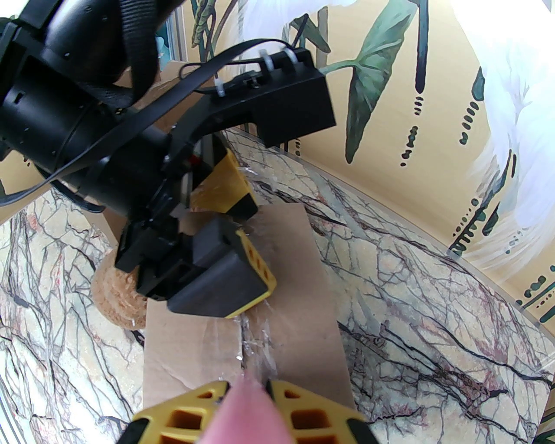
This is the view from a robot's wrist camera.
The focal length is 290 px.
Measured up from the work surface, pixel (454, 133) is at 19 cm.
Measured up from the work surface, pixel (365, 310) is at 0 cm.
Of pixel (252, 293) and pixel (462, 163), pixel (252, 293) is higher.
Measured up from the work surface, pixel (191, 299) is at 21 cm.
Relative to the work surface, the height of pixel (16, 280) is 0 cm.
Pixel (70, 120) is 30 cm above the work surface.
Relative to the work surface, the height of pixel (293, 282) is 17 cm.
